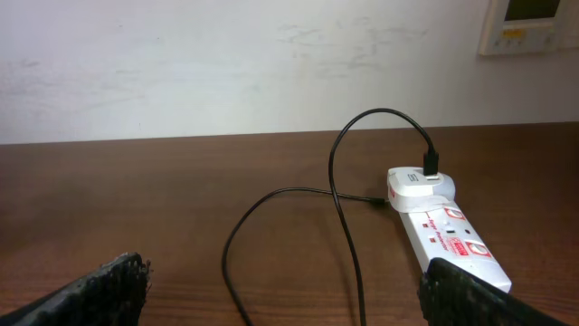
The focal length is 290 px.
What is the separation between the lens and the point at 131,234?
0.376 metres

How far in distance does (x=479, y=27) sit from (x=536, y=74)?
157mm

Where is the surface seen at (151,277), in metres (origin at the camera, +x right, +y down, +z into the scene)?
(-0.145, 0.124, 0.314)

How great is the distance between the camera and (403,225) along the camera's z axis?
0.360 m

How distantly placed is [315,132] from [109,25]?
44.5 cm

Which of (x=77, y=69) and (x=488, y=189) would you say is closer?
(x=488, y=189)

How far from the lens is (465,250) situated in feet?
0.929

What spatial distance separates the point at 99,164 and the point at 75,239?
0.731 ft

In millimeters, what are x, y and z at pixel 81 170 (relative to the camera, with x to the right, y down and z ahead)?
(-379, 16, 538)

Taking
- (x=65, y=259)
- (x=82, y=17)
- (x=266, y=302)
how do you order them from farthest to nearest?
1. (x=82, y=17)
2. (x=65, y=259)
3. (x=266, y=302)

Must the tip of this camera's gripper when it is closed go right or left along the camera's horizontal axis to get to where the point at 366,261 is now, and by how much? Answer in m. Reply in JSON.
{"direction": "right", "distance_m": 0.086}

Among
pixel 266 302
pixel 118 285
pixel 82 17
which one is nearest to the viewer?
pixel 118 285

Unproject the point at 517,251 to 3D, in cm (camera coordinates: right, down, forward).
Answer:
(24.9, 9.6, 31.3)

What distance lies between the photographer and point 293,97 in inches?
23.47

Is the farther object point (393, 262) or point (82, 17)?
point (82, 17)

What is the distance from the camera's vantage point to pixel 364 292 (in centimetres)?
28.2

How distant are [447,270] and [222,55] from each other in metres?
0.561

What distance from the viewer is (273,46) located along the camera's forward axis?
551 millimetres

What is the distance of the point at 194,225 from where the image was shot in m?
0.384

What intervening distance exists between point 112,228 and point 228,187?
165 millimetres

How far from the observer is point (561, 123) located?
593 mm

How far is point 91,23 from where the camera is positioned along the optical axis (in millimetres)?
545

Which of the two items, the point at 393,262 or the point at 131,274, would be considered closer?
the point at 131,274

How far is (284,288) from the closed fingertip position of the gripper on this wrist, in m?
0.216

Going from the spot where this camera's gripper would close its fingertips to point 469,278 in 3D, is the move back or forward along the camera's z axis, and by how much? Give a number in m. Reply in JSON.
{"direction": "back", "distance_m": 0.019}

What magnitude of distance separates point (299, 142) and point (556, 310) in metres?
0.426

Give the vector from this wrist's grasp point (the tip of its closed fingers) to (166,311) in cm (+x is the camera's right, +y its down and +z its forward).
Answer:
(-11.4, 10.7, 18.3)
